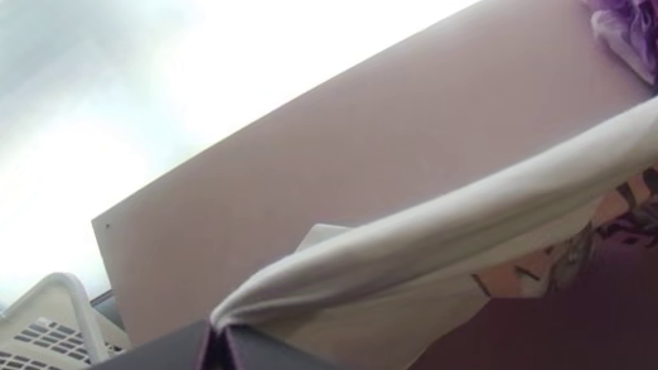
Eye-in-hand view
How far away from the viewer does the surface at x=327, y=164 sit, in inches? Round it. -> Its depth is about 22 in.
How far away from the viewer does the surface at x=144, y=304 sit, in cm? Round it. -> About 49 cm.
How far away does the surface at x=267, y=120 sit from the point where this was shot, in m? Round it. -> It's about 0.60 m away.
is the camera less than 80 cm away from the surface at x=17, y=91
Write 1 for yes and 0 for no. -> 1
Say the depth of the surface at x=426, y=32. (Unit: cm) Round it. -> Roughly 64 cm from the viewpoint.
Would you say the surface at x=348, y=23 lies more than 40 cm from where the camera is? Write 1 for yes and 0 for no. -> 1
